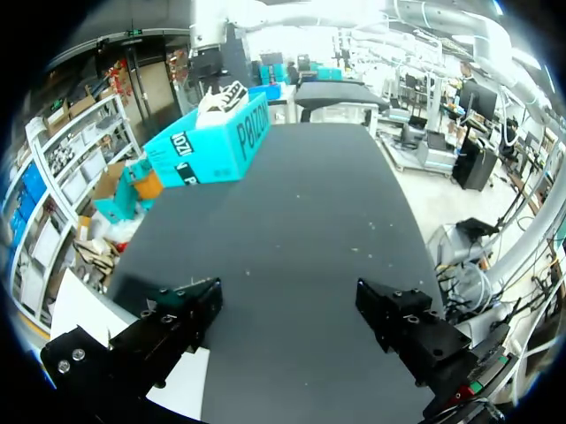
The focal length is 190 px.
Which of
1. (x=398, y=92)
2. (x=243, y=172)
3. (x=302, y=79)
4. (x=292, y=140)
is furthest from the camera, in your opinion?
(x=302, y=79)

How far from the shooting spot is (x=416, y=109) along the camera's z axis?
2743 mm

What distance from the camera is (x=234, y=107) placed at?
1.406ft

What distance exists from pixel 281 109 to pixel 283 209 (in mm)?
1200

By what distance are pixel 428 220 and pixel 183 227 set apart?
1.576m

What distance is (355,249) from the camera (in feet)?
0.974

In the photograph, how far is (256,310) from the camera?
0.243 meters

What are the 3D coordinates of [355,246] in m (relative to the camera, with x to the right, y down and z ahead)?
(0.109, 0.046, 0.302)

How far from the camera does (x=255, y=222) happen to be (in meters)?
0.359

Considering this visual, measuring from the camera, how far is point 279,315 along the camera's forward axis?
0.775ft

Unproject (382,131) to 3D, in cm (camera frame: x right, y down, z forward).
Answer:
(135.6, -131.2, 233.2)

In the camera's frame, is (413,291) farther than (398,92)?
No

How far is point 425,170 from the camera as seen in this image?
1.580m

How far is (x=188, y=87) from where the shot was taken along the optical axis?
8.956 feet

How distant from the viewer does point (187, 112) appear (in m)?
3.083

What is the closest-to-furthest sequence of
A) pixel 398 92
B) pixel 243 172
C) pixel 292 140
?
pixel 243 172 < pixel 292 140 < pixel 398 92

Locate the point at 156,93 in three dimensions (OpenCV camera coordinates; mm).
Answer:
(-2613, -2432, 2249)

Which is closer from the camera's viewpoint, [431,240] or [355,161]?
[355,161]

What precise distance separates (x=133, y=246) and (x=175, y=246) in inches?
6.11

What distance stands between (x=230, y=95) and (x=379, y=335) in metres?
0.558

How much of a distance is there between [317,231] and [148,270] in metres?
0.359

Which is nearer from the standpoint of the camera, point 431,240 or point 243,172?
point 243,172

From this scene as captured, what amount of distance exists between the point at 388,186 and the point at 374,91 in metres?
4.849
